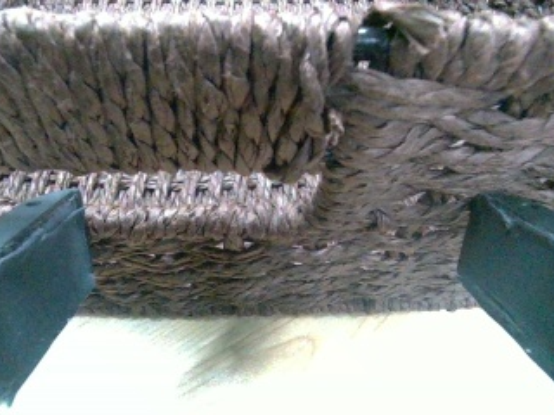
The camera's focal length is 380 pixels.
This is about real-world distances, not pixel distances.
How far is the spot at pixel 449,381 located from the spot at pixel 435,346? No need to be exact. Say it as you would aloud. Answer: Twelve millimetres
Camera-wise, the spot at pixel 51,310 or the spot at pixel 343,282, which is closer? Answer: The spot at pixel 51,310
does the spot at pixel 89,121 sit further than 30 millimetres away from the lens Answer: Yep
